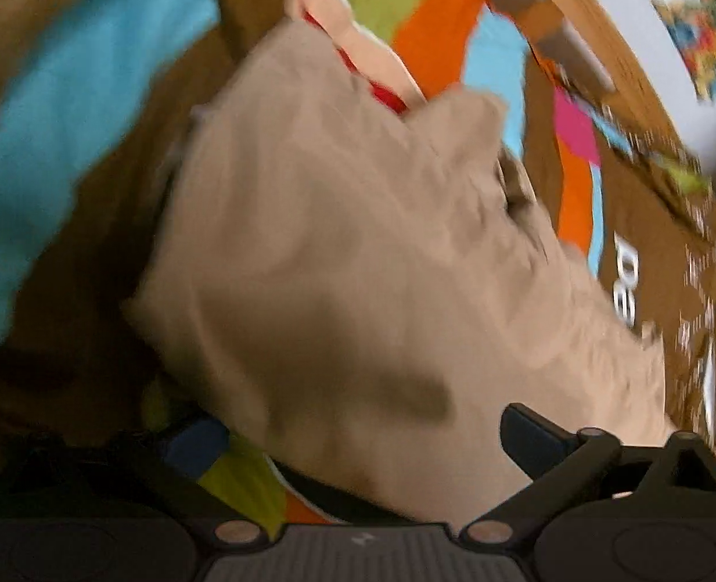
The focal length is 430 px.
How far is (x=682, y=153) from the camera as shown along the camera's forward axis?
0.556m

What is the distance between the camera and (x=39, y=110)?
0.299 ft

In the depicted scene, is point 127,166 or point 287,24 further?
point 287,24

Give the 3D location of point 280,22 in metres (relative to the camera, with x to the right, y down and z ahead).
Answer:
(-0.041, -0.139, 0.190)

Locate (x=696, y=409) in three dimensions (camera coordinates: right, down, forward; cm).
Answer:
(51.5, 17.8, 48.7)

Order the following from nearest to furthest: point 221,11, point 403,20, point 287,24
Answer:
point 221,11
point 287,24
point 403,20

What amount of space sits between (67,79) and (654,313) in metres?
0.646

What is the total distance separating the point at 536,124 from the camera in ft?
1.402

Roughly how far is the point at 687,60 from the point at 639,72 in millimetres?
151

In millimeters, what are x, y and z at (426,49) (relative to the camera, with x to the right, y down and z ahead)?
(60, -218, 340)

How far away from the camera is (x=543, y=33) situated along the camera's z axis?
48.3cm

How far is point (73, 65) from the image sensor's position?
0.323ft

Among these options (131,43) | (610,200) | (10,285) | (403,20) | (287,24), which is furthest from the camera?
(610,200)

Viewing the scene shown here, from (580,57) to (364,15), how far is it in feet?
1.389

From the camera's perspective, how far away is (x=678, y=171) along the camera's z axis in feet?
1.786

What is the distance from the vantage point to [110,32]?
107mm

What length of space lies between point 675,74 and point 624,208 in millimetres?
319

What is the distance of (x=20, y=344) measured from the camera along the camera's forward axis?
9.3cm

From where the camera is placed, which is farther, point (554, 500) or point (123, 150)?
point (123, 150)

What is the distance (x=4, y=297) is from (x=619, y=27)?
77.6 centimetres

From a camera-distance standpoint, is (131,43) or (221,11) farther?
(221,11)

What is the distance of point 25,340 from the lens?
94mm

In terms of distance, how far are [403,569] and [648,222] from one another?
2.127 ft
